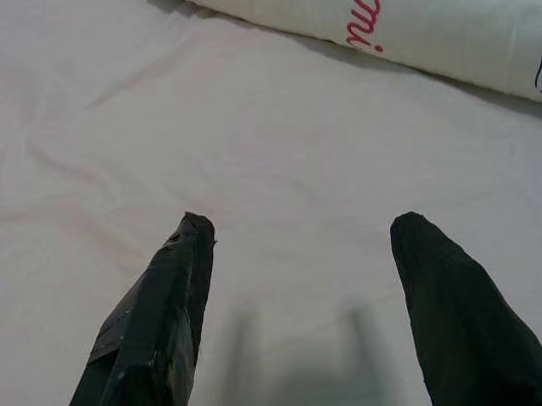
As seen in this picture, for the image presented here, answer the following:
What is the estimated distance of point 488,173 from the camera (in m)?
0.267

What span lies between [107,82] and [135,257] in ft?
0.648

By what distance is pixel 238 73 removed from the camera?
0.357m

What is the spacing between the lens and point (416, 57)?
0.310m

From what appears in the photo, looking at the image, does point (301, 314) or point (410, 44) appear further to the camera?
point (410, 44)

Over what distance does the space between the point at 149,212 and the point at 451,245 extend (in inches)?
9.15

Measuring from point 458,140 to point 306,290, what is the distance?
0.482 ft

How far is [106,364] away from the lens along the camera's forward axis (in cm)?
6.4

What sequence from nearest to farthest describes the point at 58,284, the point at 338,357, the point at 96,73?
the point at 338,357 → the point at 58,284 → the point at 96,73

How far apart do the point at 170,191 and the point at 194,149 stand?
0.040 m

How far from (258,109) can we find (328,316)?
0.565 ft

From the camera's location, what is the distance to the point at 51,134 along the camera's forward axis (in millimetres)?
351

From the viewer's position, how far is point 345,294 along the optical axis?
23.7 centimetres

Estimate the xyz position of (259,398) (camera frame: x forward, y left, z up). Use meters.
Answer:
(0.215, 0.006, -0.100)

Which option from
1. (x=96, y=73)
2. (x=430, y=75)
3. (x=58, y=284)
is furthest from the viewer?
(x=96, y=73)

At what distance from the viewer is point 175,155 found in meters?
0.313

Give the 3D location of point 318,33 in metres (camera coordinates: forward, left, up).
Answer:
(0.346, -0.040, 0.142)

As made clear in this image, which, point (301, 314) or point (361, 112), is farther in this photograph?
point (361, 112)

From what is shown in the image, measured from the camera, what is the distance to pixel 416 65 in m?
0.317

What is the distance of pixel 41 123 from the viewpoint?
0.360 m

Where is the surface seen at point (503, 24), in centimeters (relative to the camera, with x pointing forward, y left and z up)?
(25.6, -14.3, 11.0)

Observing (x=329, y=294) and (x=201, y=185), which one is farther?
(x=201, y=185)

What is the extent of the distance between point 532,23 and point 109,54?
14.05 inches
